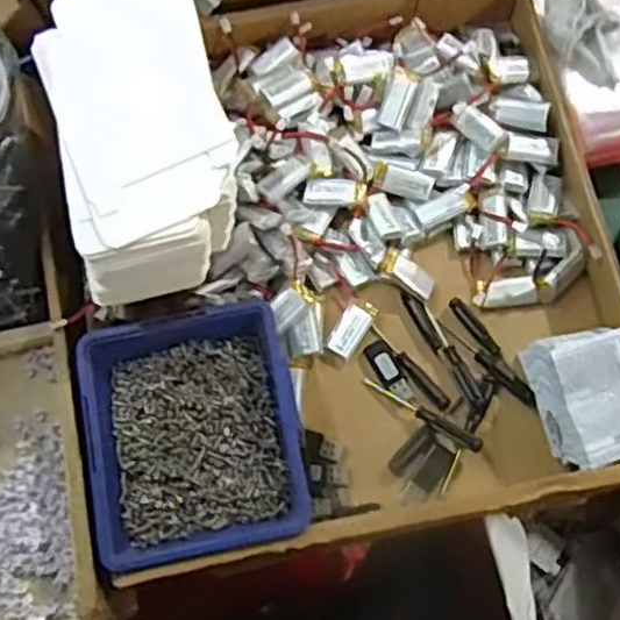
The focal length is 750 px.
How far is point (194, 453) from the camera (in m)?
0.443
